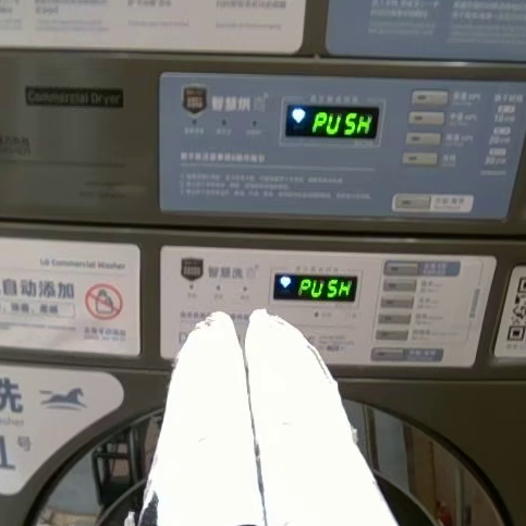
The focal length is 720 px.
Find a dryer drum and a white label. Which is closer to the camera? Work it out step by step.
Dryer drum: pixel (444, 508), depth ≈ 72.0 cm
White label: pixel (37, 295), depth ≈ 62.6 cm
Compare the depths: 62.6 < 72.0
Answer: white label
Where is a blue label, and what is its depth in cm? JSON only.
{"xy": [502, 17], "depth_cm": 50.3}
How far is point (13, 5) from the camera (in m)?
0.52
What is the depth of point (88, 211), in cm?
58.5
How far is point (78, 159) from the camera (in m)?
0.57
